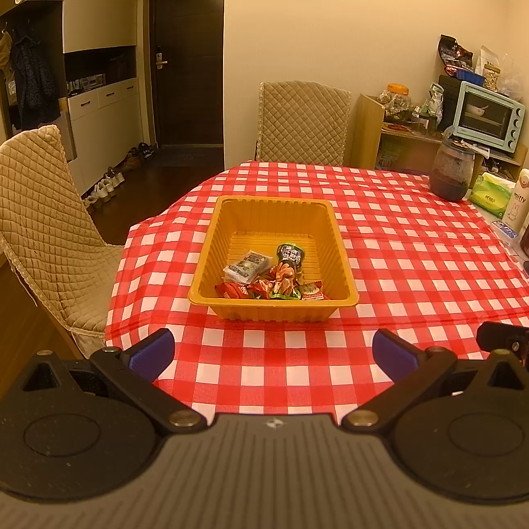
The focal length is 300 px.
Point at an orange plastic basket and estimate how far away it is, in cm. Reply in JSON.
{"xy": [244, 223], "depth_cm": 58.3}
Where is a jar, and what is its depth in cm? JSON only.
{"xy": [452, 168], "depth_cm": 72.3}
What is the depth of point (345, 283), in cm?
40.4
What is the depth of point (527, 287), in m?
0.49
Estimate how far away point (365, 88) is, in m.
1.40
